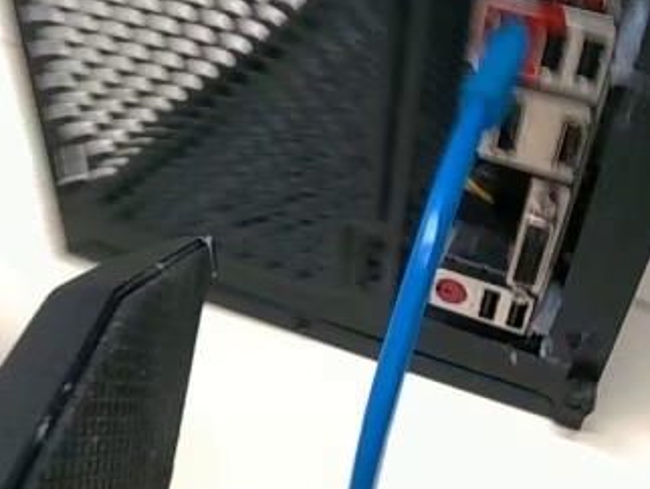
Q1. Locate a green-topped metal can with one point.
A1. I can't spot any green-topped metal can.

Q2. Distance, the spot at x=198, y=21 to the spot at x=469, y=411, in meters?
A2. 0.142 metres

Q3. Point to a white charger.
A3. I can't see the white charger here.

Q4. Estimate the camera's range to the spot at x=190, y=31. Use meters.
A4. Somewhere near 0.205 metres.

